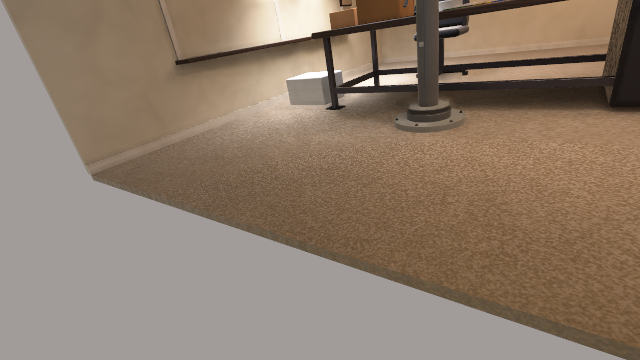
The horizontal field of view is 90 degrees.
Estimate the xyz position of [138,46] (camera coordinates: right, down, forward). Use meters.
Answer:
(-1.611, -1.185, 2.830)

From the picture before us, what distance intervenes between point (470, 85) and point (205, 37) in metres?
2.635

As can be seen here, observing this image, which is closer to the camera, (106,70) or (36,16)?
(36,16)

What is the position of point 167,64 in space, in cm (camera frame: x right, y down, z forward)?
(-146.1, -110.7, 305.6)

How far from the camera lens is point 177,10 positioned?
10.053 ft

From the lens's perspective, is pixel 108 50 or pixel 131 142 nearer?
pixel 108 50

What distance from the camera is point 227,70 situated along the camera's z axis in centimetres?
360.5

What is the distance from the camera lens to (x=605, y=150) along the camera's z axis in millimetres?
1663

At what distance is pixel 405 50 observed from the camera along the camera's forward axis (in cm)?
622.0

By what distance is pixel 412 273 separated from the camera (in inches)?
42.52

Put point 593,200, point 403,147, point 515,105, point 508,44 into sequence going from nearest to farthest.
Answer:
point 593,200 → point 403,147 → point 515,105 → point 508,44

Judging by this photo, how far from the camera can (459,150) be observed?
6.401ft

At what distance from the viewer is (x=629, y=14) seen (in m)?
1.935

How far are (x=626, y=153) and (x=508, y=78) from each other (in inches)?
87.91

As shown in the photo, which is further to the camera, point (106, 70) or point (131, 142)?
point (131, 142)

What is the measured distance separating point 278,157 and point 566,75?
3089 millimetres

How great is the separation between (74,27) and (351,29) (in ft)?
7.297

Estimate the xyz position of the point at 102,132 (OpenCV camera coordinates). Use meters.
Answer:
(-1.837, -0.401, 2.694)

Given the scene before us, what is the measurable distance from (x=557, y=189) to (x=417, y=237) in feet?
2.313

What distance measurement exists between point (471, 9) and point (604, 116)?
44.98 inches

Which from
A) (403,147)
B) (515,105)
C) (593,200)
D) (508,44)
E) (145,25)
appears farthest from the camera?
(508,44)

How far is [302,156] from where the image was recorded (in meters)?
2.280

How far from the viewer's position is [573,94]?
103.42 inches
